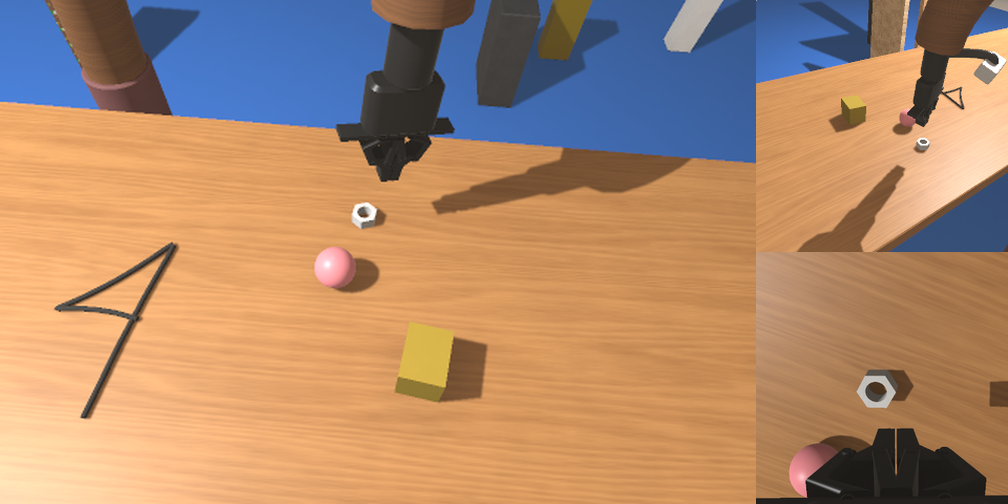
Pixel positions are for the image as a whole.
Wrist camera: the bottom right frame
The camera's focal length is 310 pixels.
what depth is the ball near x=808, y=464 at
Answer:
23.5 centimeters.
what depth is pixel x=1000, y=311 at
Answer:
20.7 centimeters.
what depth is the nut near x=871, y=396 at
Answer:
23.8 centimeters.
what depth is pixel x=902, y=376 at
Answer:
23.6 centimeters.
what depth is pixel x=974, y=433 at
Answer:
24.3 centimeters.
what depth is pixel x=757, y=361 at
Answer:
25.1 centimeters.
